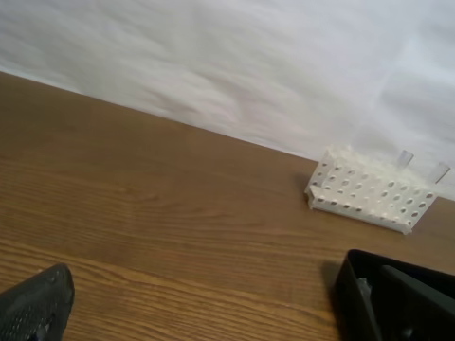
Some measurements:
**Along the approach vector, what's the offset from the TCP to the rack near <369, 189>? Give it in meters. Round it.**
0.35 m

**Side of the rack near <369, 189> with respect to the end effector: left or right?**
Right

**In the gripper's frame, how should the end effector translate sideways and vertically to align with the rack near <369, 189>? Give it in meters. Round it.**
0.21 m to the right, 0.16 m down

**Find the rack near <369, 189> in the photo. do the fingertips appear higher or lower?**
Lower

